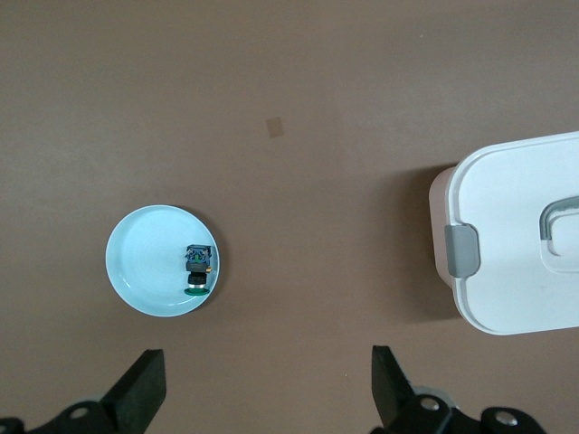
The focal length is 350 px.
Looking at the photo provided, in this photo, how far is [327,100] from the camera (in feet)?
1.804

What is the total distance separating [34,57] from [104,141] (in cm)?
16.6

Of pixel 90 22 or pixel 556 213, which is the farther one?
pixel 90 22

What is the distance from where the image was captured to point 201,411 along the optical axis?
61.3cm

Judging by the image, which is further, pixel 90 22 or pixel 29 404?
pixel 29 404

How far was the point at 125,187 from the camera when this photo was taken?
0.570m

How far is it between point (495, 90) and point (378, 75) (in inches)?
7.28

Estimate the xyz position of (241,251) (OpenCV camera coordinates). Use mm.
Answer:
(-84, 51, 580)

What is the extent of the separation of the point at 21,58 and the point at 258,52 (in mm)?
375

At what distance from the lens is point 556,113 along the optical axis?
0.547 m

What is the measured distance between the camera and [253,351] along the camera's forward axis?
0.599 m

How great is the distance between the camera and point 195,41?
542 mm

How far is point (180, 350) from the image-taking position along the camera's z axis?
0.601 metres

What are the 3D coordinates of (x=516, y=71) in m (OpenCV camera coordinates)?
(0.348, -0.232, 0.541)

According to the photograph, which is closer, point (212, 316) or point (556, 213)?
point (556, 213)

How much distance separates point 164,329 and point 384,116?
1.669 ft

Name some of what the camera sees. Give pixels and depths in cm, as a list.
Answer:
- green-capped switch [197,268]: 55.2 cm
- blue plate [122,272]: 58.3 cm

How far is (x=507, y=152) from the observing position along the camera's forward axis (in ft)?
1.337
